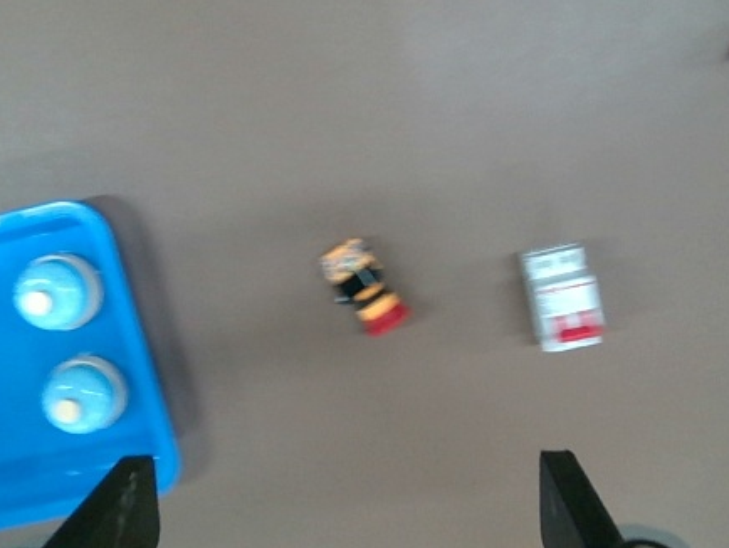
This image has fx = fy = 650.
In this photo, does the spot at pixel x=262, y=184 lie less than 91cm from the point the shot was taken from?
yes
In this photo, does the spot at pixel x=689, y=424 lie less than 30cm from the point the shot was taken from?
no
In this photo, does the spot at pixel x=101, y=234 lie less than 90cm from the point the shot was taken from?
yes
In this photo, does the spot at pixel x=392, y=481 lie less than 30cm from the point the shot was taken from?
no
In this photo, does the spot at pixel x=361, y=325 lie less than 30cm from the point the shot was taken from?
no
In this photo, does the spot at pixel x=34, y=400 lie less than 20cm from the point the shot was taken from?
no
